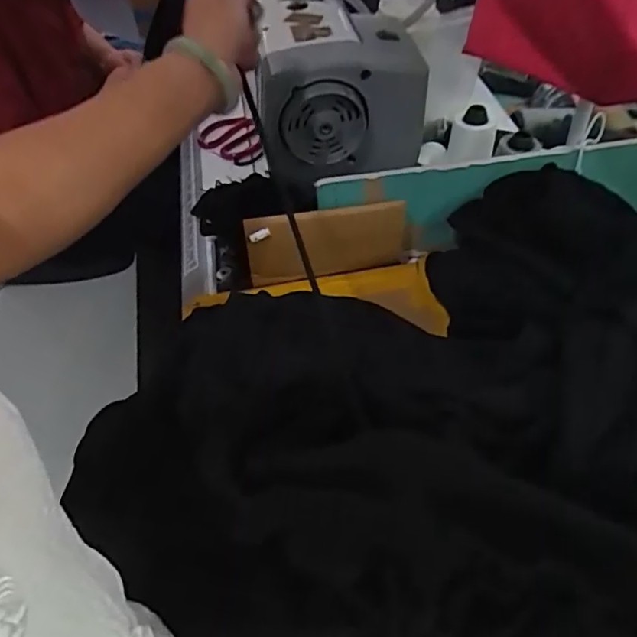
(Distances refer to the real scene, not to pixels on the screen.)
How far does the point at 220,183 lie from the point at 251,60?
0.32 m

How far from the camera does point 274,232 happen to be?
22.94 inches

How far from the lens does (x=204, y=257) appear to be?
717 mm

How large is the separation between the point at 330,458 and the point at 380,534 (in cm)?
4.9

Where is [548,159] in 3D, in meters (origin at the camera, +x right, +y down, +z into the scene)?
(0.249, -0.172, 0.597)

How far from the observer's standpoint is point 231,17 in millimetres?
444

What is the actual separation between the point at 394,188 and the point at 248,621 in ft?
1.46

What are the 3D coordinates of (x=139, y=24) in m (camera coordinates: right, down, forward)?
(-0.729, -1.196, 2.184)

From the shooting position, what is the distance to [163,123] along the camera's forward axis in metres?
0.41

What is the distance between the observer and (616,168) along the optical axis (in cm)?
63.5

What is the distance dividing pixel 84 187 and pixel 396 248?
1.239 ft

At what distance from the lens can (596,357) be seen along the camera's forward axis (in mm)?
431

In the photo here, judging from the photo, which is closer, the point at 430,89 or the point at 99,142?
the point at 99,142

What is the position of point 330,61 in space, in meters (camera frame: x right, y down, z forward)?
(0.013, -0.271, 0.572)

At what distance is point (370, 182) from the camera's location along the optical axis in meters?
0.60

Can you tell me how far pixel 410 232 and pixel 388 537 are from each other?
1.409 ft

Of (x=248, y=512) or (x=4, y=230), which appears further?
(x=4, y=230)

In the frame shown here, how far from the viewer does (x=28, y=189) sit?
0.37m

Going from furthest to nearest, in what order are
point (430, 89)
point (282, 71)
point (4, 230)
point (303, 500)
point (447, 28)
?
1. point (430, 89)
2. point (447, 28)
3. point (282, 71)
4. point (4, 230)
5. point (303, 500)

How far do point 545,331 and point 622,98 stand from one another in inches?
8.53

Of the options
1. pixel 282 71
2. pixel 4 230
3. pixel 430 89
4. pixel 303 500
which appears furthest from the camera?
pixel 430 89

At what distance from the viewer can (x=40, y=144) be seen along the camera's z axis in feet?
1.26
